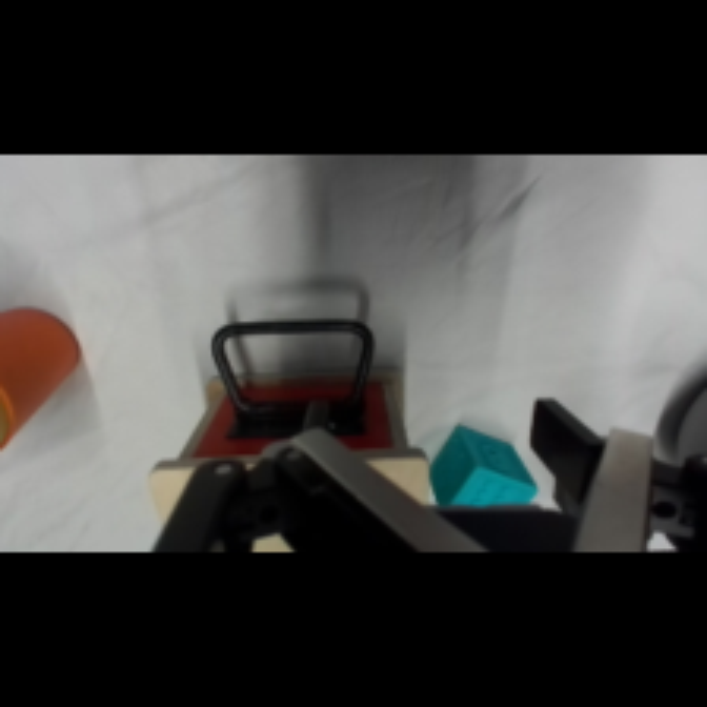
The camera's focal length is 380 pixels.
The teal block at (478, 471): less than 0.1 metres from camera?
no
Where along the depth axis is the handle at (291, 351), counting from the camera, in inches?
That's 11.8 inches.
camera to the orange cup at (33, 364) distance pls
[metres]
Depth: 0.240 metres.
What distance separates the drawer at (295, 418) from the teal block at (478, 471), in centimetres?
About 14.7 centimetres.
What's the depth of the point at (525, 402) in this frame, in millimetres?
I'd say 329 millimetres.
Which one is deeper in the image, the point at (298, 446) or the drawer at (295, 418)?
Probably the drawer at (295, 418).
